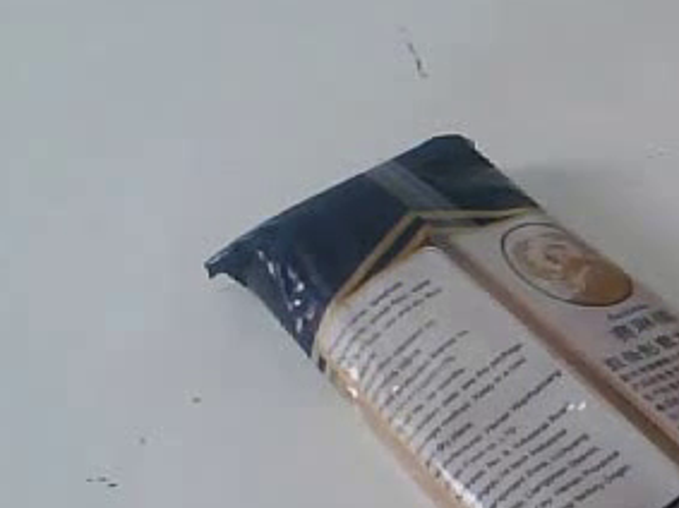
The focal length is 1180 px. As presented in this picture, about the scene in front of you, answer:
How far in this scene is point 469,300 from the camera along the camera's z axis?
0.321 meters

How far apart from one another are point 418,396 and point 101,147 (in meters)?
0.212

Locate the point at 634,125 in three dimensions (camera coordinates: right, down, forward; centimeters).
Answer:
(10.9, -4.8, 43.0)

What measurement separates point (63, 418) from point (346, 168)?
14.1 cm

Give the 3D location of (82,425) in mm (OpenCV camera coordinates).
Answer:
(-72, 49, 346)

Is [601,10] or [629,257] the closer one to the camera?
[629,257]

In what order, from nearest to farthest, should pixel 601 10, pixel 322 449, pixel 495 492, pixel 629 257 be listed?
pixel 495 492 → pixel 322 449 → pixel 629 257 → pixel 601 10

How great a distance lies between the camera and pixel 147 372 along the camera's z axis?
361 millimetres

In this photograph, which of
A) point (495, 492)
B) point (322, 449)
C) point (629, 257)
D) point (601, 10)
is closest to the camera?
point (495, 492)

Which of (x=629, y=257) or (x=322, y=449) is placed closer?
(x=322, y=449)

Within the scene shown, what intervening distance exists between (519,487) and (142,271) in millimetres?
174

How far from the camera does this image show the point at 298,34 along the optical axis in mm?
523

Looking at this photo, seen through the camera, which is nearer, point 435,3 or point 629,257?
point 629,257

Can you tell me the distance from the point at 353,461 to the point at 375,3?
275 millimetres

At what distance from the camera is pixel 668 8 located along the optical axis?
0.498m

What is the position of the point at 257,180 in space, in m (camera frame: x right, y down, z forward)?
(-0.029, -0.026, 0.435)

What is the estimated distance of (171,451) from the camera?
1.092 ft

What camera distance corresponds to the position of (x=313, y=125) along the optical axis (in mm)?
461

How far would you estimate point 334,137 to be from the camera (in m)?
0.452

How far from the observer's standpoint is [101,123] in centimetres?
48.4

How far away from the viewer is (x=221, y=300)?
1.256ft

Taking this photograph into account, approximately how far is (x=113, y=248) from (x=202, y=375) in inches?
3.06

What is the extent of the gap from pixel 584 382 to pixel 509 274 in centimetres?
4.8
